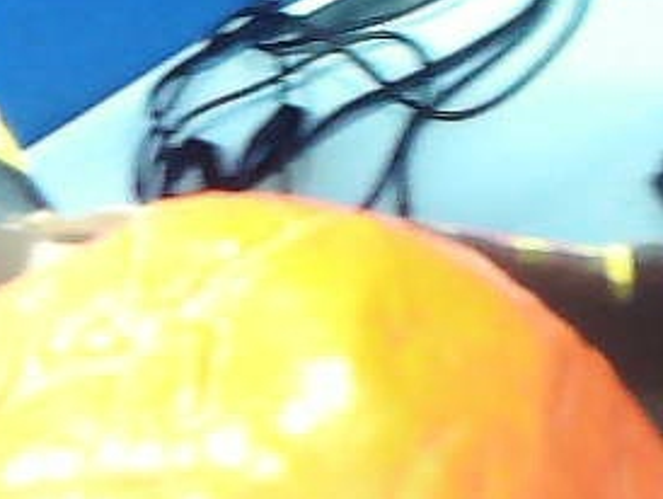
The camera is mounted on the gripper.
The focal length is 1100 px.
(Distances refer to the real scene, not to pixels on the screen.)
The distance separating the spot at pixel x=173, y=153 and the spot at pixel x=245, y=54 is roughly 2.8 in.
The image puts the spot at pixel x=620, y=81 at a depth of 19.0 in.
The Euclidean distance from the spot at pixel x=25, y=73 to the spot at pixel x=572, y=219 measures 11.5 in.
From the lens, the spot at pixel x=545, y=15 is about 20.2 in away.
Checking the spot at pixel x=572, y=219 against the spot at pixel x=245, y=54, the farther from the camera turns out to be the spot at pixel x=245, y=54.
